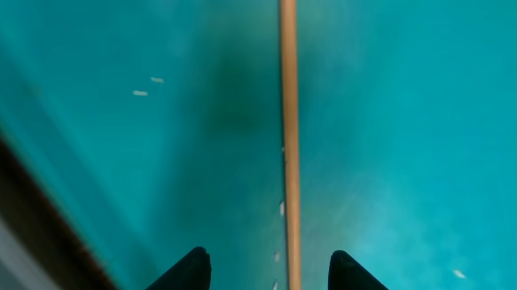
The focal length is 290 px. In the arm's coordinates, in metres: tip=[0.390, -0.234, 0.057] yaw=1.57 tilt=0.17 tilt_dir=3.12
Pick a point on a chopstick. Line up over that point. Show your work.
Chopstick: pixel (288, 160)
Spot straight below the gripper: (268, 199)
Error right in the picture ≈ 0.009 m
Error up in the picture ≈ 0.021 m
Picture right, in the arm's axes = (cos(yaw), sin(yaw)) = (cos(1.57), sin(1.57)) = (0.001, 1.000)
Picture up, in the arm's axes = (-sin(yaw), cos(yaw)) = (-1.000, 0.001)
Move = error right × picture right + error up × picture up = 0.009 × (0.001, 1.000) + 0.021 × (-1.000, 0.001) = (-0.021, 0.009) m
Target = tip + move = (0.390, -0.234) + (-0.021, 0.009) = (0.369, -0.225) m
Length of the move = √((-0.021)² + 0.009²) = 0.023 m
Lined up before moving (within 0.02 m)? 0.023 ≥ 0.02, so no
